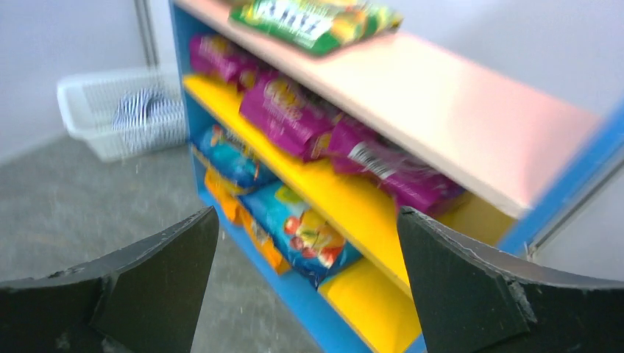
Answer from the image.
Question: Where is the purple candy bag at (293, 121) left-right relative to the gripper fingers, and how far? (Unit: centimetres)
Answer: left by 1.8 cm

Question: Quick check: fingertips to the purple candy bag at (293, 121), along the approach axis, how far? (Unit: centimetres)
Answer: 20.0 cm

